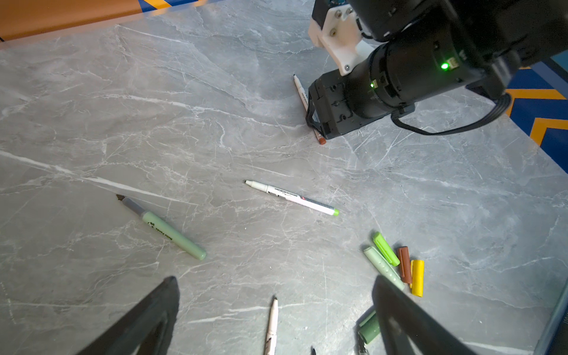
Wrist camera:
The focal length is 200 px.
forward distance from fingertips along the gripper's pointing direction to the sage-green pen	4 inches
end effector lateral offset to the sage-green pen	left: 5 inches
